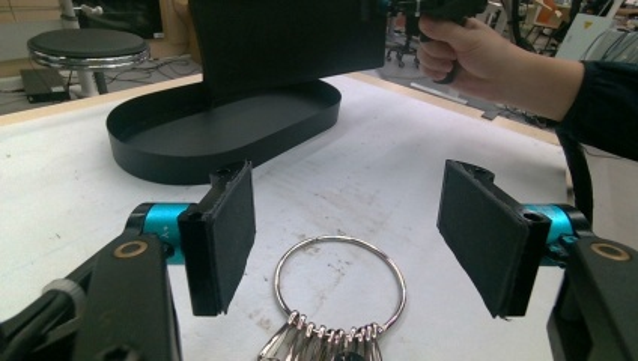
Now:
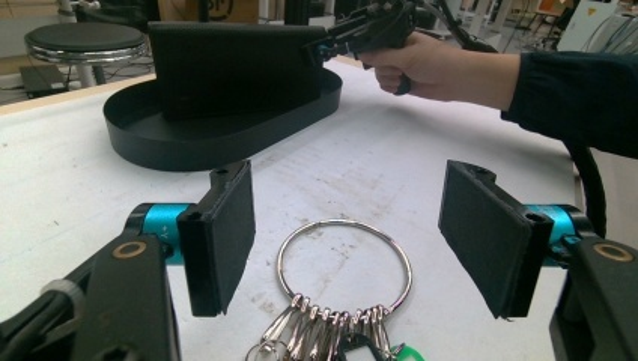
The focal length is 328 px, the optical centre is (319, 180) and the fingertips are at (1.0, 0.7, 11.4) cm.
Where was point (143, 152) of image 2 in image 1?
[144, 165]
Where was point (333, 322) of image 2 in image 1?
[328, 340]
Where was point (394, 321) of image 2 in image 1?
[388, 339]
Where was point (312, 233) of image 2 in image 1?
[309, 250]
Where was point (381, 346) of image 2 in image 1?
out of view
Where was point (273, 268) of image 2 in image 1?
[271, 284]
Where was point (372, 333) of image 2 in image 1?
[366, 351]
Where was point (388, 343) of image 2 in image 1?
out of view
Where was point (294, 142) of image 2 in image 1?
[293, 156]
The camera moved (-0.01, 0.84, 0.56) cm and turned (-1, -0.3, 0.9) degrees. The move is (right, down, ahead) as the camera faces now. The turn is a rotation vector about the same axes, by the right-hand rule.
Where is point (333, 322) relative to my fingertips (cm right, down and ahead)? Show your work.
Same point in image 1: (328, 340)
Lens distortion: small
Without the rotation = (328, 340) rotated by (1, 0.3, -0.9) degrees = (332, 333)
Parallax in y = 333 - 322 = 11 px
Pixels from centre = 333 - 180 = 153 px
Depth = (focal length × move down - pixels from centre × move ahead) / parallax = (328 × 0.84 - 153 × 0.56) / 11 = (275.52 - 85.68) / 11 = 189.84 / 11 = 17.3 cm
Right of the camera = (x - centre x) × depth / focal length = (333 - 319) × 17.3 / 328 = 0.7 cm
Down from the camera = (y - centre y) × depth / focal length = (322 - 180) × 17.3 / 328 = 7.5 cm
Offset = (right, down, depth) - fingertips = (0.7, 7.5, 17.3) - (1.0, 0.7, 11.4) = (-0.3, 6.8, 5.9) cm
Between the fingers? no
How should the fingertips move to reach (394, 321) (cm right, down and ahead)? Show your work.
Same point in image 1: (388, 339)
Lens distortion: small
Without the rotation = (388, 339) rotated by (1, 0.3, -0.9) degrees = (392, 331)
Parallax in y = 331 - 321 = 10 px
Pixels from centre = 331 - 180 = 151 px
Depth = (focal length × move down - pixels from centre × move ahead) / parallax = (328 × 0.84 - 151 × 0.56) / 10 = (275.52 - 84.56) / 10 = 190.96 / 10 = 19.1 cm
Right of the camera = (x - centre x) × depth / focal length = (394 - 319) × 19.1 / 328 = 4.4 cm
Down from the camera = (y - centre y) × depth / focal length = (321 - 180) × 19.1 / 328 = 8.2 cm
Offset = (right, down, depth) - fingertips = (4.4, 8.2, 19.1) - (1.0, 0.7, 11.4) = (3.4, 7.5, 7.7) cm
Between the fingers? no
